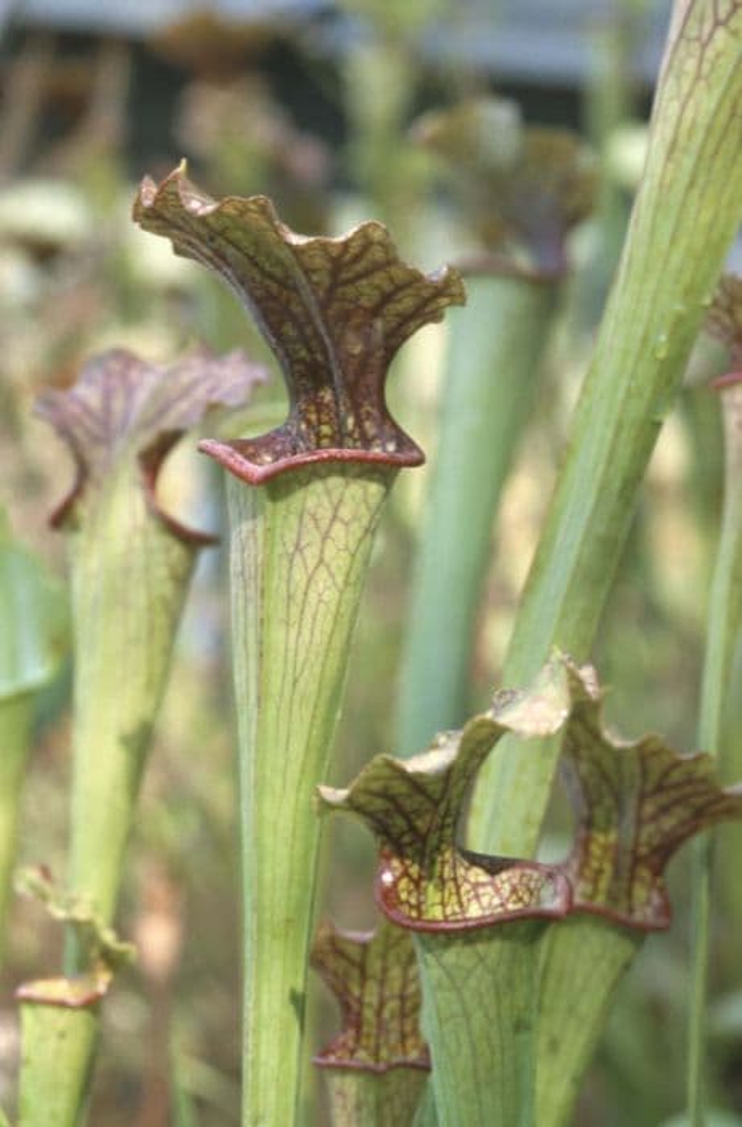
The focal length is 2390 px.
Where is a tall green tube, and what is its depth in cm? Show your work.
Position in the image: (469, 493)
Edges: (417, 751), (511, 277)
Span in the image = sqrt((511 - 417)^2 + (751 - 277)^2) = 483 px
Real span ≈ 20.0 cm
Depth = focal length * real span / span in the image = 2390 * 20.0 / 483 = 99.0 cm
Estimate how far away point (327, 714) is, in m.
0.72
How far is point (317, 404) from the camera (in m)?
0.72
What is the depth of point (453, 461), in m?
0.97
